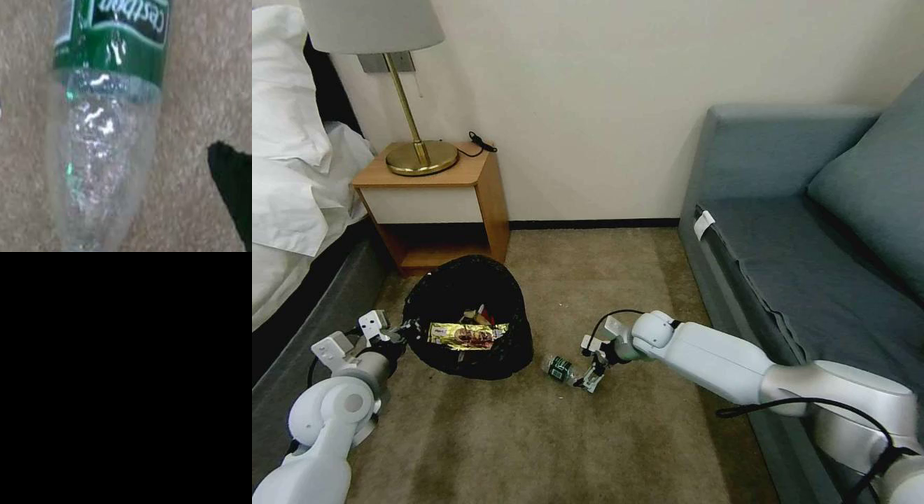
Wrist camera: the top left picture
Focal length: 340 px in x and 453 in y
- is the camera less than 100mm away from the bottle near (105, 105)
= No
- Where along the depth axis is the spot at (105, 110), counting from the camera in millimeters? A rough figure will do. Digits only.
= 182
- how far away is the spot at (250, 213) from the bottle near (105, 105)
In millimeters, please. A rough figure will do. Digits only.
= 87
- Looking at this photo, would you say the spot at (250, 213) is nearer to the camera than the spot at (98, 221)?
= Yes
